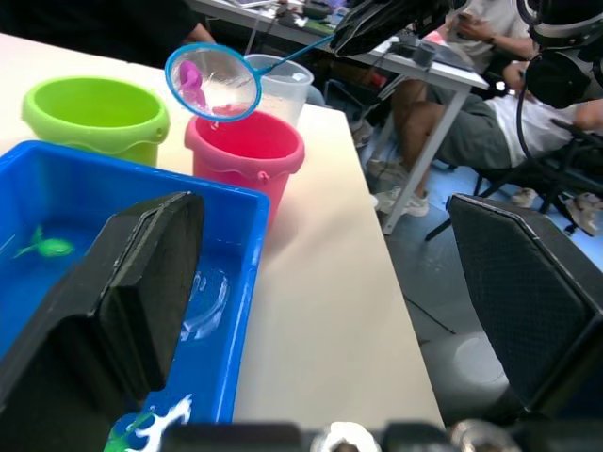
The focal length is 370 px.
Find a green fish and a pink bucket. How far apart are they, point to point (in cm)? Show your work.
Green fish: pixel (51, 247), depth ≈ 28.1 cm
Pink bucket: pixel (250, 160), depth ≈ 29.9 cm
Offset across the image ≈ 16.5 cm
Depth offset = 29.9 - 28.1 = 1.8 cm
Total distance = sqrt(offset across the image^2 + depth offset^2) = sqrt(16.5^2 + 1.8^2) = 16.6 cm
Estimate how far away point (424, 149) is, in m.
1.267
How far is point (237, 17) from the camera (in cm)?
100.1
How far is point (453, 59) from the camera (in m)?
1.184
